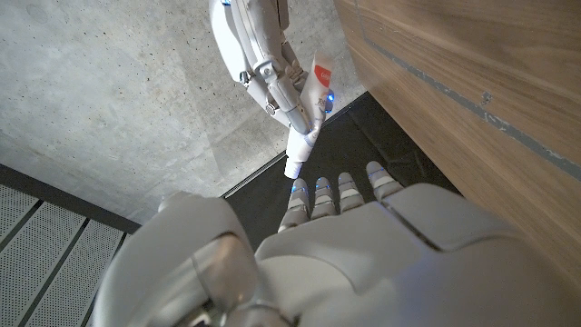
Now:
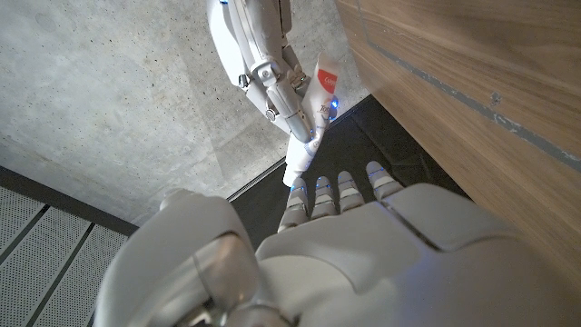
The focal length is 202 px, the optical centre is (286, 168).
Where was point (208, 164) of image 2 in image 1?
[204, 160]
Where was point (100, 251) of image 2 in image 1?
[94, 245]
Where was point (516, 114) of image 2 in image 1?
[505, 113]
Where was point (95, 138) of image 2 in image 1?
[90, 132]
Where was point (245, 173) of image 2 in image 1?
[242, 169]
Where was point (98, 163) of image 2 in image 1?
[93, 158]
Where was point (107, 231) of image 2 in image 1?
[102, 226]
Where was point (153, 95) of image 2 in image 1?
[149, 90]
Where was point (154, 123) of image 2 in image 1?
[150, 117]
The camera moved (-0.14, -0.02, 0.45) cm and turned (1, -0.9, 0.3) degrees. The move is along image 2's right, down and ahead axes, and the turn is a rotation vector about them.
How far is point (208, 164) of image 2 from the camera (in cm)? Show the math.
Same point in image 1: (204, 160)
Lens distortion: small
Corrected for the turn = (204, 160) rotated by (-1, 0.9, -0.3) degrees = (208, 164)
Disparity in x = 208 - 208 = 0 px, too small to triangulate
Estimated depth ≈ 106.4 cm
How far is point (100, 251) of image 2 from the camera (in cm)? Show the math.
Same point in image 1: (94, 245)
Lens distortion: small, but non-square pixels can throw off triangulation
Estimated depth ≈ 109.9 cm
